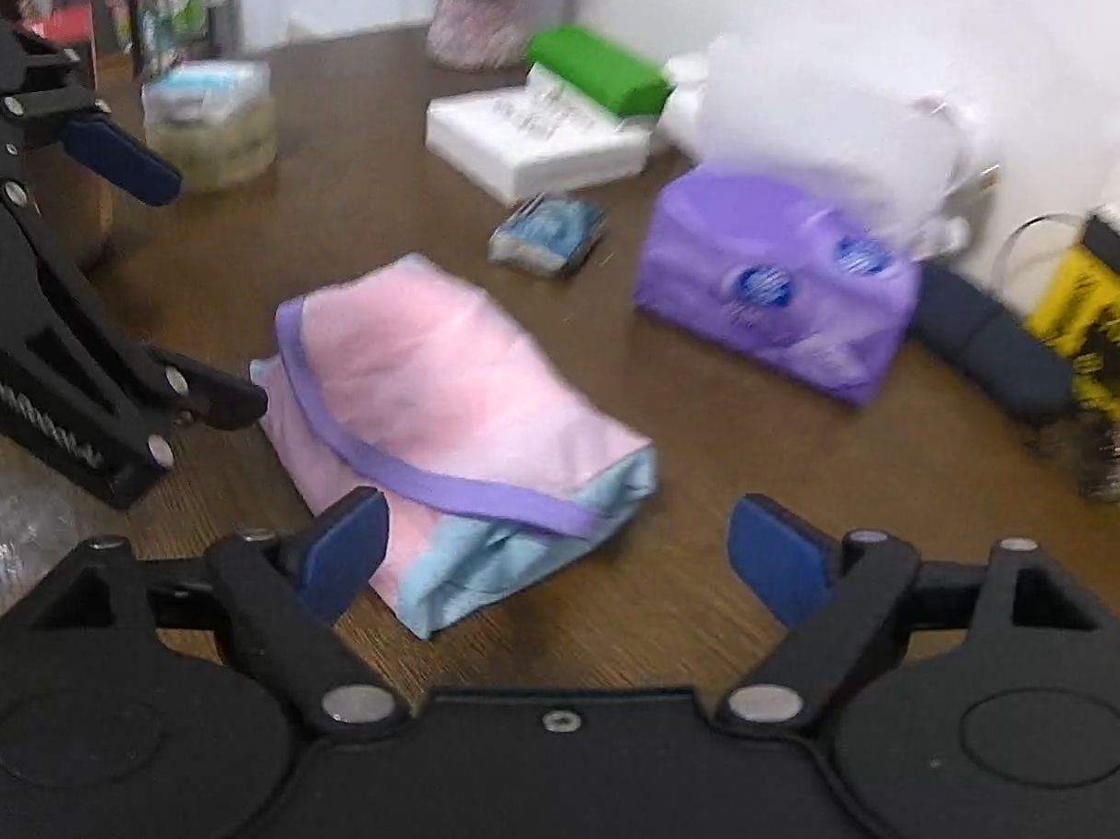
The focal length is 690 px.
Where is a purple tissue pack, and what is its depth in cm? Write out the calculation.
Pixel: (752, 263)
Edge pixels: (743, 353), (813, 196)
Size in pixels = sqrt((813 - 743)^2 + (353 - 196)^2) = 172 px
Physical size ≈ 8.7 cm
Depth = focal length * physical size / size in pixels = 690 * 8.7 / 172 = 34.9 cm
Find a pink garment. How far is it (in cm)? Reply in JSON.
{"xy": [419, 367], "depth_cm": 25.5}
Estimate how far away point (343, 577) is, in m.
0.109
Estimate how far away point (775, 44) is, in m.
0.545
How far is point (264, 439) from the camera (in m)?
0.275
